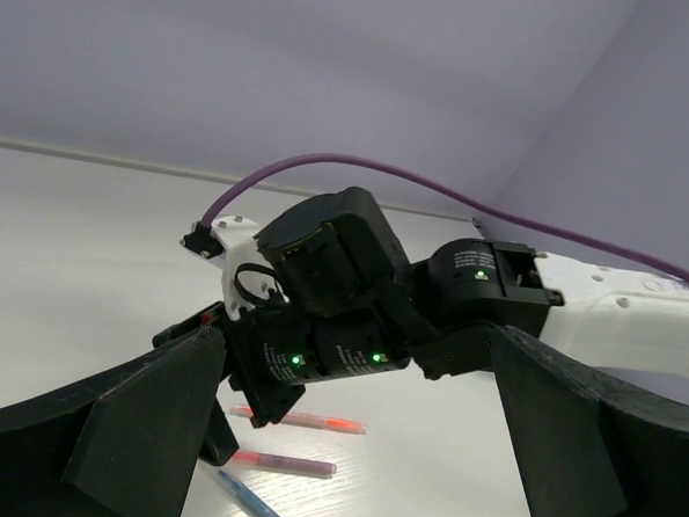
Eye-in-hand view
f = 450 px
The blue pen located at (263, 515) is located 32.4 cm from the end effector's fingertips.
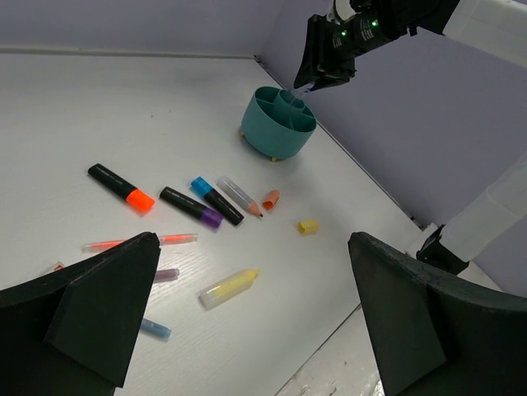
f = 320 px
The blue-black marker located at (200, 186) is located 40.6 cm from the end effector's fingertips.
